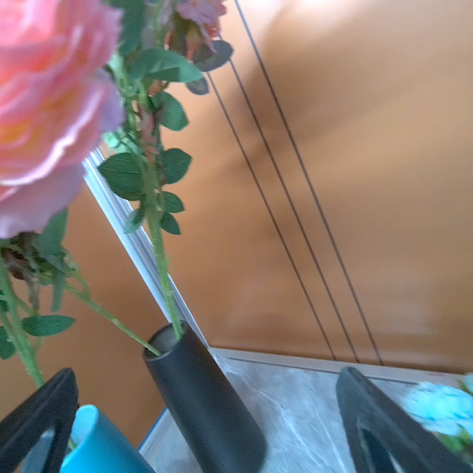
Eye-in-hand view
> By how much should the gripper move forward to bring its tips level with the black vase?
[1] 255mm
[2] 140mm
2
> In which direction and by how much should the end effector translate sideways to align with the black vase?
5mm right
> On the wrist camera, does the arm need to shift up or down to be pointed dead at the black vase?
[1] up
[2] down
2
